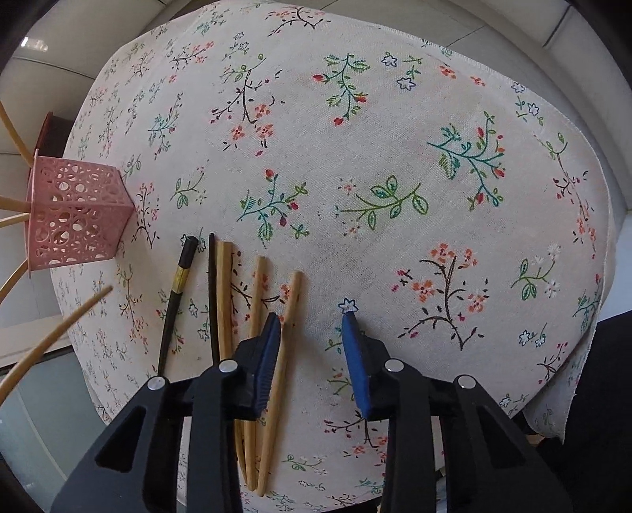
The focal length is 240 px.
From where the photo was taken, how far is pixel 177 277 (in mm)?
146

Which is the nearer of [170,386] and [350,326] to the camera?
[170,386]

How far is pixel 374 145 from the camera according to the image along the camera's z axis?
4.29 inches

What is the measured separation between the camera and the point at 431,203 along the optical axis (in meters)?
0.104

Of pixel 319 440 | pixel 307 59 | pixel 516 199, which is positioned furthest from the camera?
pixel 319 440

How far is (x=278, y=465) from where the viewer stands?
0.147m

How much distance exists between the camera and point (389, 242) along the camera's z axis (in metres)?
0.112

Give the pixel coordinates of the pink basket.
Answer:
[75, 213]

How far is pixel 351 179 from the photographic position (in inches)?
4.49

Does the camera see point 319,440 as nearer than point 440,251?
No

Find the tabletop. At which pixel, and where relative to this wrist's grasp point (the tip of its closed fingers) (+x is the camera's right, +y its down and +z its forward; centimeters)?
[395,158], offset (4.0, -8.7, -2.2)

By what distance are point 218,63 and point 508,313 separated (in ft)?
0.836

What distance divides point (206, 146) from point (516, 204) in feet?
0.610

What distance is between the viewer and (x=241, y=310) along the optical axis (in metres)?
0.139

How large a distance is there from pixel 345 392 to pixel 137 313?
0.609 ft

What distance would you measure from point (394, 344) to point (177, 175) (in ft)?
0.575

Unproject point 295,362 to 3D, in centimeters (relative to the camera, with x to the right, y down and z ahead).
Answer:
(-1.0, 5.9, 13.2)

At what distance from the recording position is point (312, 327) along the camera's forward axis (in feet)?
0.417

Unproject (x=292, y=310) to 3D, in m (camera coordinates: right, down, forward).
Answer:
(-0.011, 0.027, 0.129)
